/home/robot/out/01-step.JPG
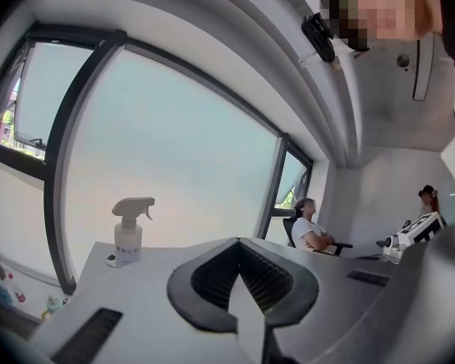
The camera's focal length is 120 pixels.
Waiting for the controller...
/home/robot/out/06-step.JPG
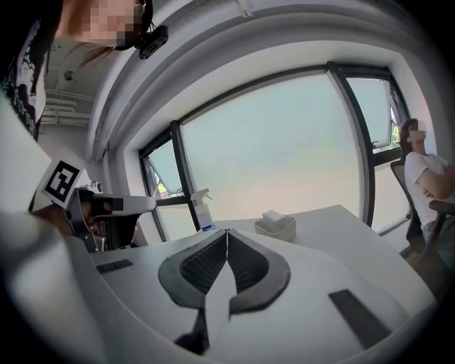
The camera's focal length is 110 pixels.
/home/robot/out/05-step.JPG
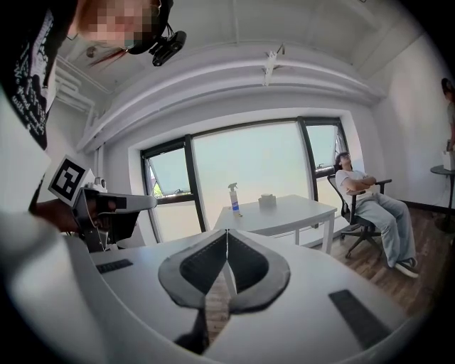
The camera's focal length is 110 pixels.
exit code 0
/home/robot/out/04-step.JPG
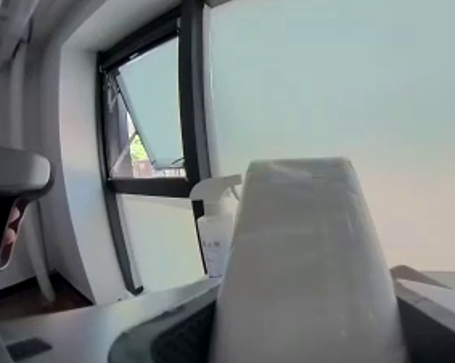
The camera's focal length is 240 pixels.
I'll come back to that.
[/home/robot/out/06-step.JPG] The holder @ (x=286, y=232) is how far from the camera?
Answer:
About 33 centimetres
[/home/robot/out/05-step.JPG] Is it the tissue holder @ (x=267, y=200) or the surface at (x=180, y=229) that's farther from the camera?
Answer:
The surface at (x=180, y=229)
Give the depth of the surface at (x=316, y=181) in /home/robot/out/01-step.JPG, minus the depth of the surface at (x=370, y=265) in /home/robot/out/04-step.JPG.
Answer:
150 centimetres
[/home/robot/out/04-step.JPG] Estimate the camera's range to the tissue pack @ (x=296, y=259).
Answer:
About 9 centimetres
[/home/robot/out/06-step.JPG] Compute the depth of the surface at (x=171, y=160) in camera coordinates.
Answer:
About 136 centimetres
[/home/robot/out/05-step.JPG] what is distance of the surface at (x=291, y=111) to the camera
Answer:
About 112 centimetres
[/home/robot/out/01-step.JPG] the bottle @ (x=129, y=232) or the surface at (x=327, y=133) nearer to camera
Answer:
The bottle @ (x=129, y=232)
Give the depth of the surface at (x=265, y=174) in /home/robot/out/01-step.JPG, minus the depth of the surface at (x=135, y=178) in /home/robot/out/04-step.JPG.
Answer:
-23 centimetres
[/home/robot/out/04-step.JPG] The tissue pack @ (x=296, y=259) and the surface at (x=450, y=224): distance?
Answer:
About 83 centimetres
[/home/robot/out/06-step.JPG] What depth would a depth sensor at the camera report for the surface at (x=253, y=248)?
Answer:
About 7 centimetres
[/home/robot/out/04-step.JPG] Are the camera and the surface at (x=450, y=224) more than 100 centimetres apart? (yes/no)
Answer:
No
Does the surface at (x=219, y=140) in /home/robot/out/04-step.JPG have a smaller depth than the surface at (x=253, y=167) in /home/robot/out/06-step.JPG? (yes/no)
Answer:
No
